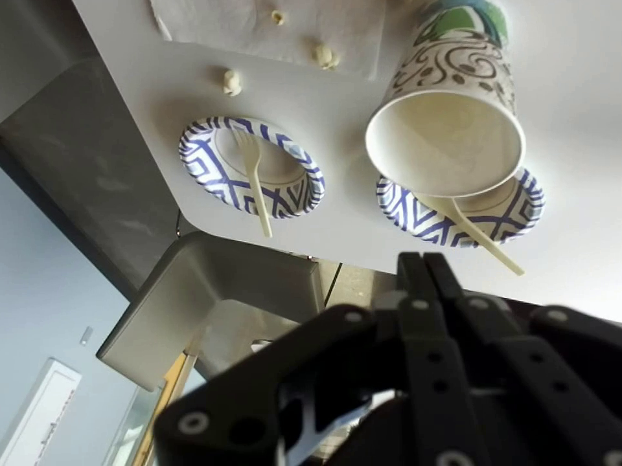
i need the depth for the pale utensil at (x=485, y=240)
Roughly is fine. Answer in a sentence. Answer: From the viewpoint of this photo, the pale utensil at (x=485, y=240) is 462 mm away.
How far from the camera would you say the pale fork at (x=253, y=171) is? Roughly is fine. Answer in a sentence. Answer: The distance between the camera and the pale fork at (x=253, y=171) comes out to 496 mm.
what is distance of the surface at (x=330, y=50) to the camera
Roughly is fine. Answer in a sentence. Answer: From the look of it, the surface at (x=330, y=50) is 364 mm from the camera.
Tell which is farther away: the surface at (x=129, y=197) or the surface at (x=215, y=47). Answer in a sentence. Answer: In this photo, of the surface at (x=129, y=197) and the surface at (x=215, y=47), the more distant one is the surface at (x=129, y=197).
Let me know the depth of the surface at (x=387, y=22). Roughly is fine. Answer in a sentence. Answer: Measured from the camera, the surface at (x=387, y=22) is 334 mm away.
Which has the lower depth value, the surface at (x=591, y=84) or the surface at (x=193, y=305)? Answer in a sentence. Answer: Looking at the surface at (x=591, y=84) and the surface at (x=193, y=305), the camera sits closer to the surface at (x=591, y=84).
Give me the range from the camera to the surface at (x=63, y=343). Roughly is fine. Answer in a sentence. Answer: The camera is separated from the surface at (x=63, y=343) by 2637 mm.
How far would I have to move to get from the pale utensil at (x=485, y=240) to the pale fork at (x=253, y=171) in a straight line? Roughly is fine. Answer in a sentence. Answer: The direct distance between the pale utensil at (x=485, y=240) and the pale fork at (x=253, y=171) works out to 245 mm.
